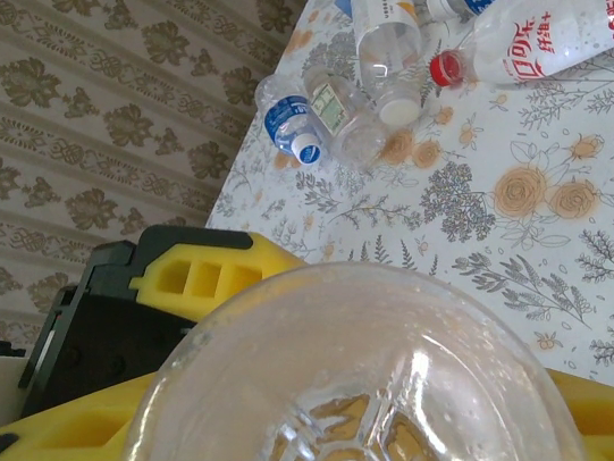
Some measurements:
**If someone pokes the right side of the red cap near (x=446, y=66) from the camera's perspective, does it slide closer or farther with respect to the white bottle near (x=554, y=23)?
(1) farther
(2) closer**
(1)

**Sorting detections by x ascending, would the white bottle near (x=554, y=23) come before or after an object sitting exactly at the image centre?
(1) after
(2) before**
(1)

